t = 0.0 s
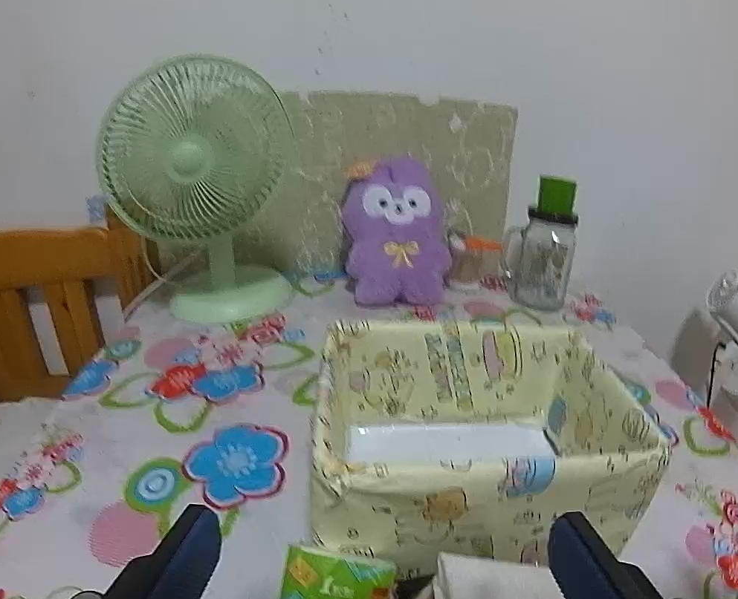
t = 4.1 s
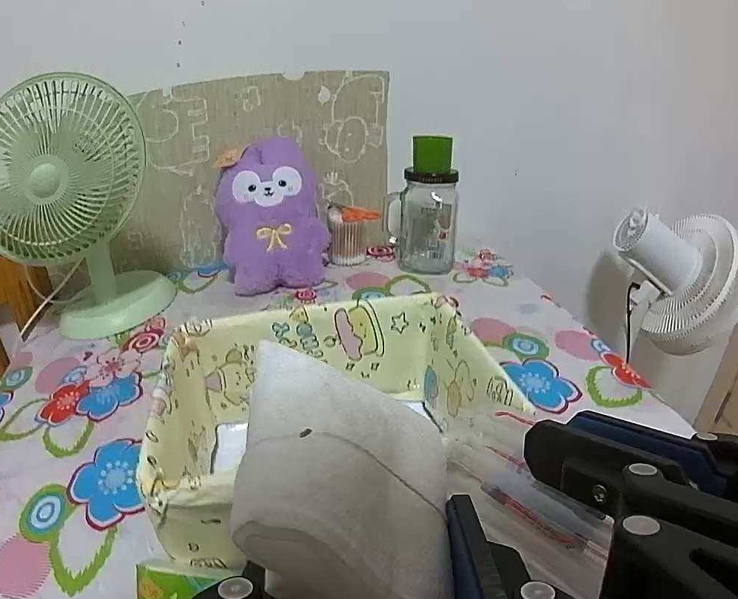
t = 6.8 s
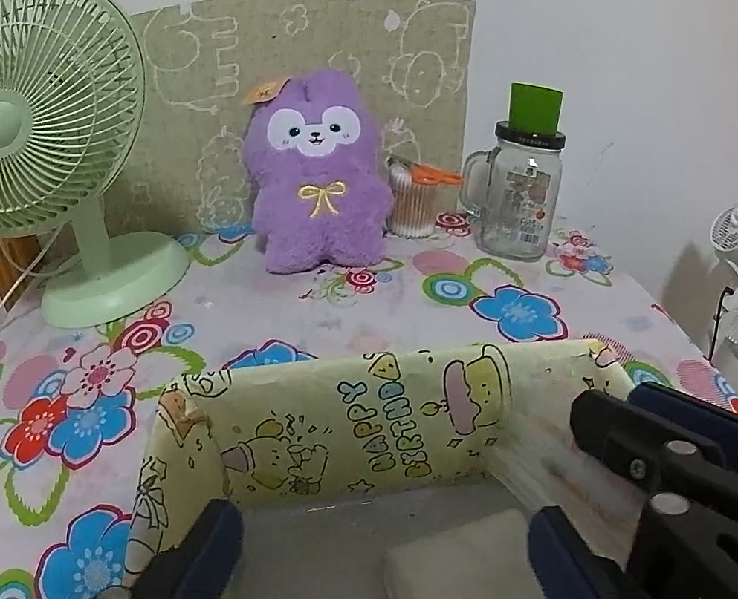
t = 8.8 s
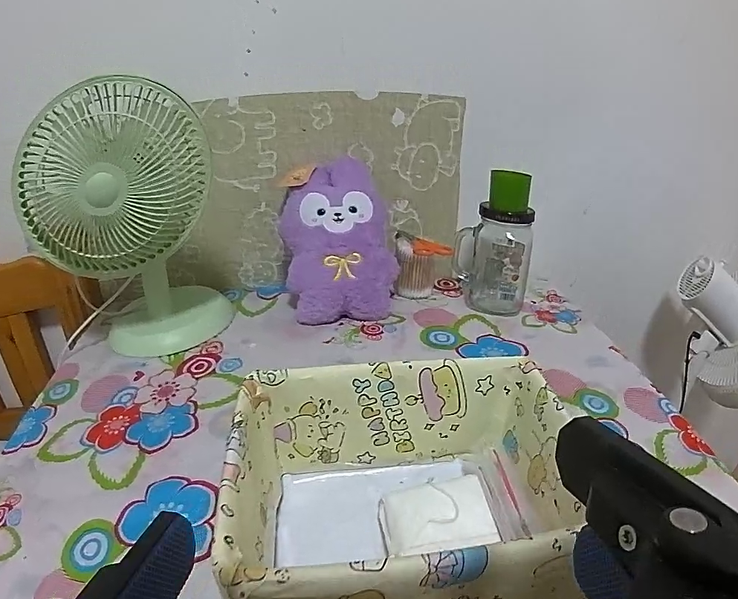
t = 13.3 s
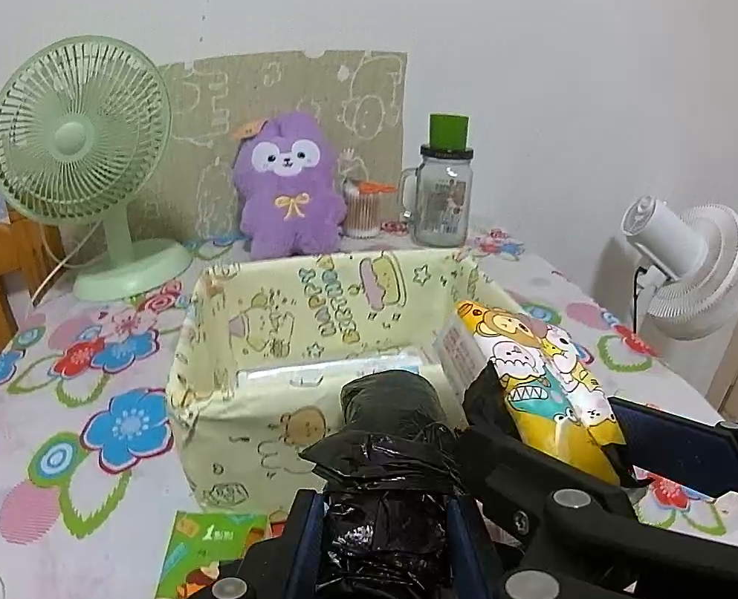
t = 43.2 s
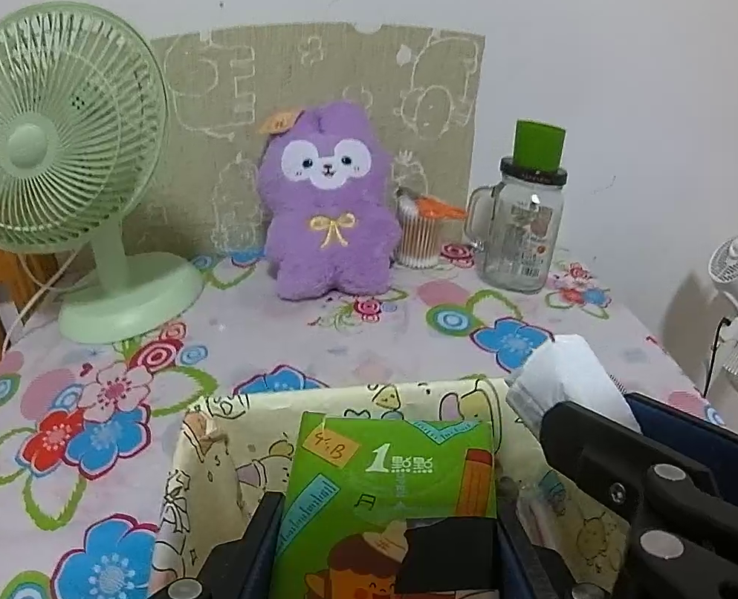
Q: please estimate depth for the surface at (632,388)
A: Around 0.356 m.
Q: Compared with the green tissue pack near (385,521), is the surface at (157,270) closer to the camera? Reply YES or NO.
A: NO.
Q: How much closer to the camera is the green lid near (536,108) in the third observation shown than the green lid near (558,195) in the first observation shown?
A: 0.168 m.
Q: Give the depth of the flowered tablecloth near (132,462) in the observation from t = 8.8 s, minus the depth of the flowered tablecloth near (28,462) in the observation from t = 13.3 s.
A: 0.073 m.
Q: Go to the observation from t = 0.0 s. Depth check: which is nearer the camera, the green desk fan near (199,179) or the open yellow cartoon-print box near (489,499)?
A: The open yellow cartoon-print box.
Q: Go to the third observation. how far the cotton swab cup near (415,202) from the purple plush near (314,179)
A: Around 0.124 m.
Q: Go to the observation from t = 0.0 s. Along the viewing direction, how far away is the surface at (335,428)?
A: Around 0.253 m.
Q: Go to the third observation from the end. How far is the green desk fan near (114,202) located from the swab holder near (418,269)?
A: Around 0.392 m.
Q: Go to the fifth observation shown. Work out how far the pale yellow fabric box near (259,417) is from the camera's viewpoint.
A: Around 0.187 m.
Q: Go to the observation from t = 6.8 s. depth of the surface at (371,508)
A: Around 0.213 m.
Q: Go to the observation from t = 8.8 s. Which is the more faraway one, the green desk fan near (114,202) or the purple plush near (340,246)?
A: The purple plush.
